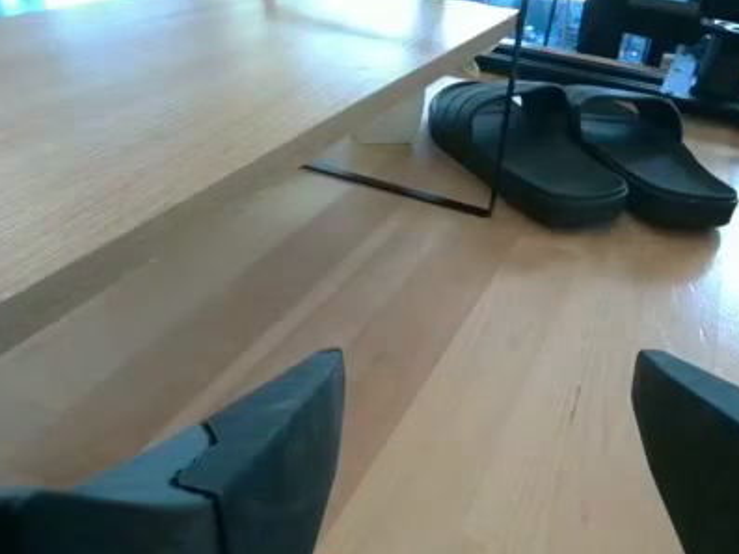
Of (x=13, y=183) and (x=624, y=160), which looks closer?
(x=13, y=183)

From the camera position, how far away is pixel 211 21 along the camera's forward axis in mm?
329

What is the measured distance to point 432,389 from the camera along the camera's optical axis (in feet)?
1.01

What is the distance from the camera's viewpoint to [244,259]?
410 mm

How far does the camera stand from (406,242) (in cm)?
43.4

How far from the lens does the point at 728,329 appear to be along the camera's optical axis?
1.149ft

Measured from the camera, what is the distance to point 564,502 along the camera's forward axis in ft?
0.83

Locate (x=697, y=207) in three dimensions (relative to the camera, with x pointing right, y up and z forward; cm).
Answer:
(25.3, 5.4, 43.9)

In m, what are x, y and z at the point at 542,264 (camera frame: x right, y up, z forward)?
(0.121, 0.008, 0.407)

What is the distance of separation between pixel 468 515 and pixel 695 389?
0.609 feet

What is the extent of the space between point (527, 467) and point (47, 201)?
8.42 inches

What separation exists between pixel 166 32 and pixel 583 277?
285 millimetres

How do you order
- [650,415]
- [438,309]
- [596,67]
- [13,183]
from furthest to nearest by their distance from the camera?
1. [596,67]
2. [438,309]
3. [13,183]
4. [650,415]

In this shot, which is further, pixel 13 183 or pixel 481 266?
pixel 481 266

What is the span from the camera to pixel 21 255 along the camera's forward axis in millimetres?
146

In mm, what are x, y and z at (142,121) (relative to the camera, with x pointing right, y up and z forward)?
(-76, 53, 214)

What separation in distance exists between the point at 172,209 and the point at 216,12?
8.79 inches

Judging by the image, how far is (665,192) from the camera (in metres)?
0.44

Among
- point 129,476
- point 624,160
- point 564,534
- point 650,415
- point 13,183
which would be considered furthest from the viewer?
point 624,160

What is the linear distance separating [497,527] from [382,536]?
0.156 feet

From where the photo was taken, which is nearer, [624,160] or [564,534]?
[564,534]

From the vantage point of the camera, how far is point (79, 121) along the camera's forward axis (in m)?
0.21
